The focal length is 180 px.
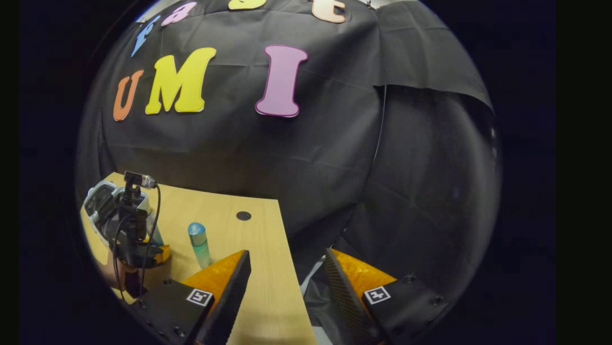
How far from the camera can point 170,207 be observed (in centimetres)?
54.0

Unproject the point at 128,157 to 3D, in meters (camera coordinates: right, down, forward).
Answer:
(-0.802, -0.106, 0.543)

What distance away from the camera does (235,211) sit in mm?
645

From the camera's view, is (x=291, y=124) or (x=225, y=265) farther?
(x=291, y=124)

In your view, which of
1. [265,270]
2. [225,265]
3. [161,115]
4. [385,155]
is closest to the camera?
[225,265]

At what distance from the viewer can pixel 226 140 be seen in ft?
2.16

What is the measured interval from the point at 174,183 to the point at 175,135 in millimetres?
251

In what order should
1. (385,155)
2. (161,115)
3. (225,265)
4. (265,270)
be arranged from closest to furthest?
1. (225,265)
2. (265,270)
3. (161,115)
4. (385,155)

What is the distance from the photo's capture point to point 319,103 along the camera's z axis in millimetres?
705

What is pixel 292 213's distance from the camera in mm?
876

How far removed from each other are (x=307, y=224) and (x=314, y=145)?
46.0cm

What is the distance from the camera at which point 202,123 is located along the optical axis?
23.96 inches

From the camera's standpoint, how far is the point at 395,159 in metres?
0.75

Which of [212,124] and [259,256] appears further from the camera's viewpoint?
[212,124]

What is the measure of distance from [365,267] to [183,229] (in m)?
0.57

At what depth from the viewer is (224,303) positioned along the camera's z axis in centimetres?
5.9

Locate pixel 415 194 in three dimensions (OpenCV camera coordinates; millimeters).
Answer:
(444, 85, 639)

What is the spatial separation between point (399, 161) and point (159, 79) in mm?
1101

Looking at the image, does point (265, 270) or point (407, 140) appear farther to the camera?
point (407, 140)

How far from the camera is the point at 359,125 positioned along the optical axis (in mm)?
796

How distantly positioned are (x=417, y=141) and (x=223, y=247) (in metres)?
0.82

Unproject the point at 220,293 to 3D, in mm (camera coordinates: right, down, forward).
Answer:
(-42, 70, 67)

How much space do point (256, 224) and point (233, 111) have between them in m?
0.48
